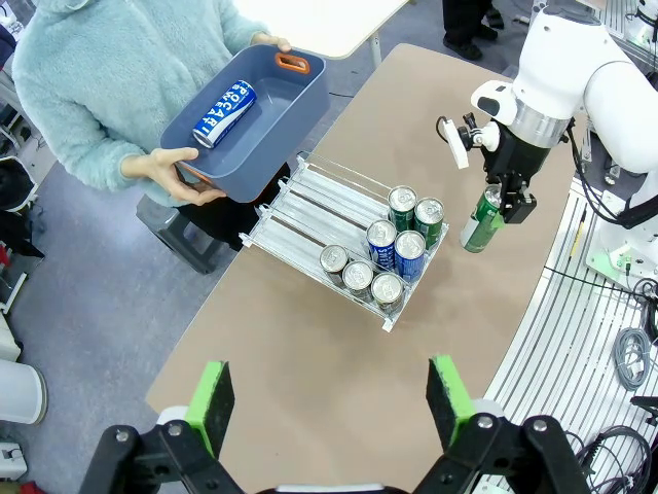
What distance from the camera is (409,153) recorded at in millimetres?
830

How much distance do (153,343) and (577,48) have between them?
199.7 centimetres

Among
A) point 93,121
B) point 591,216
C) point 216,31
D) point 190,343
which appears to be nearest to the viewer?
point 93,121

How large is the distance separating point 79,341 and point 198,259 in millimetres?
1005

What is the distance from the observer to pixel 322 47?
3.435ft

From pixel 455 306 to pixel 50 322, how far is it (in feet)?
7.992

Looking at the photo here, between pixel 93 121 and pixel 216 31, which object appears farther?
pixel 216 31

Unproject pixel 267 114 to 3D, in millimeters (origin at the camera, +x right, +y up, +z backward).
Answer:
(-121, 262, -678)

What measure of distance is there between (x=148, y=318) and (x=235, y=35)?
1581 mm

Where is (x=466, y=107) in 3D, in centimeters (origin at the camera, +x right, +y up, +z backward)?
(34.6, 36.2, -85.3)

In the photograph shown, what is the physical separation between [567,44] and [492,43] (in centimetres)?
238.2

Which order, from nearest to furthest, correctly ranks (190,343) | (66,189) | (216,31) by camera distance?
(216,31) < (190,343) < (66,189)

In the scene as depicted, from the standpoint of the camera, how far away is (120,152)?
0.587 meters

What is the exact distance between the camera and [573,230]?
82.8 centimetres

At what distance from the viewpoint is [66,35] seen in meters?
0.433

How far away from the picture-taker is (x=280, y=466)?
2.074ft

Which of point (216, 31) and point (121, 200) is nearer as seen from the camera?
point (216, 31)

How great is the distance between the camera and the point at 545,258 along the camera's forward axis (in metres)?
0.685

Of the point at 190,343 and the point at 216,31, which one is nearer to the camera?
the point at 216,31

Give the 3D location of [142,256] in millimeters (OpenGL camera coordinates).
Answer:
(-1084, -39, -1952)

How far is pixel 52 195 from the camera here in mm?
2374

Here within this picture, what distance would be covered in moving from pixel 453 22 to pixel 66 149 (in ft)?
7.446

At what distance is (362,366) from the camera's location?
0.680 metres
